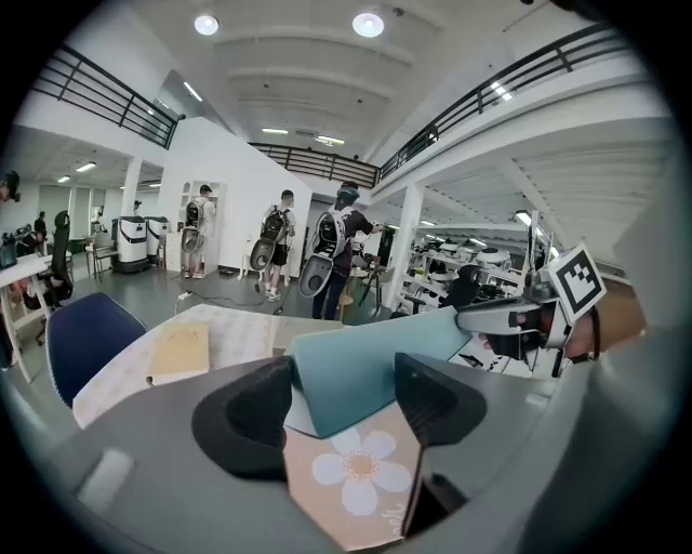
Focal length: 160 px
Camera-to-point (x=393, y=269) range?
2.88 meters
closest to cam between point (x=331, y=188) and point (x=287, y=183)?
point (x=287, y=183)
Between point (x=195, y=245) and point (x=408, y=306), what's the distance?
4.00 meters
